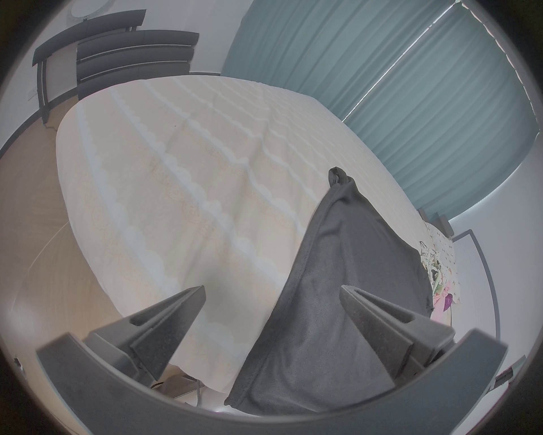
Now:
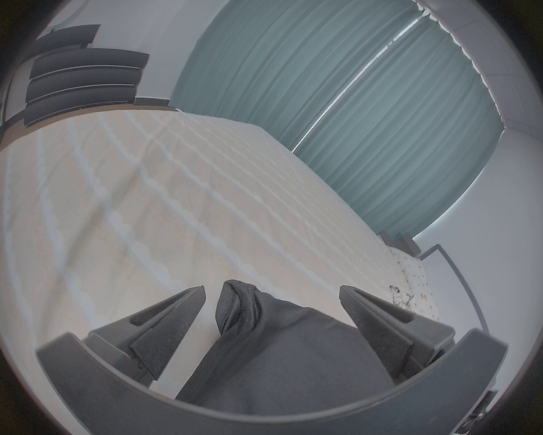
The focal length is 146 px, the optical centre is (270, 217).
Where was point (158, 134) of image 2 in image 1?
[263, 97]
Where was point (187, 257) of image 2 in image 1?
[310, 156]
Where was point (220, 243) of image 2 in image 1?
[321, 156]
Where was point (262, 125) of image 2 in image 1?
[313, 96]
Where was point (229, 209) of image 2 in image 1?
[320, 144]
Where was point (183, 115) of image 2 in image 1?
[265, 85]
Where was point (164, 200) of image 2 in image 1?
[290, 131]
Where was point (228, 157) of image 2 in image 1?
[306, 117]
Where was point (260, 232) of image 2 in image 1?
[336, 159]
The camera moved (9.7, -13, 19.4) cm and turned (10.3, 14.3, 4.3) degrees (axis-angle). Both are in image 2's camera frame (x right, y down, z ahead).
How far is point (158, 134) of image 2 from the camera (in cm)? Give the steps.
Match in image 1: (263, 97)
Lens distortion: too large to triangulate
Depth: about 25.7 cm
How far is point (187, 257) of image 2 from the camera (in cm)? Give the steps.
Match in image 1: (310, 156)
Lens distortion: too large to triangulate
Depth: about 15.3 cm
